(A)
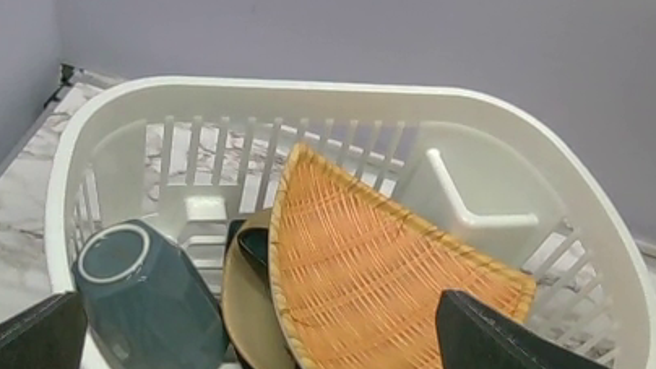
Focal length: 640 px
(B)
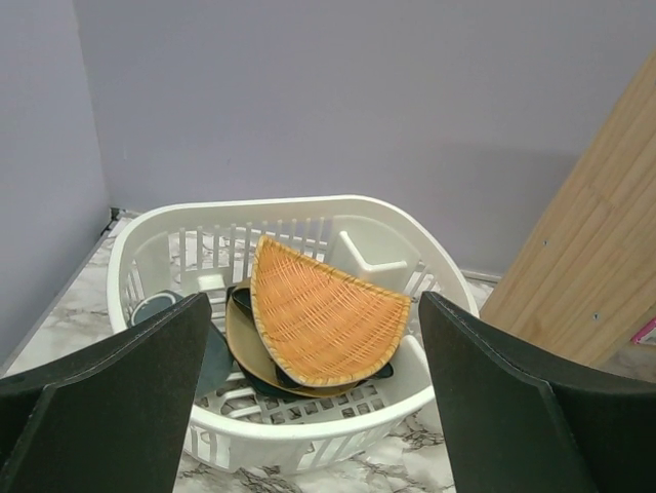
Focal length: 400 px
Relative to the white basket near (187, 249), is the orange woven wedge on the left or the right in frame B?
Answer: right
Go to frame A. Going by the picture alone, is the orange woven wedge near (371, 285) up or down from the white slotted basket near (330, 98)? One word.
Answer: down
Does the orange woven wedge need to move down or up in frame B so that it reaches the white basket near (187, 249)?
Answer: up
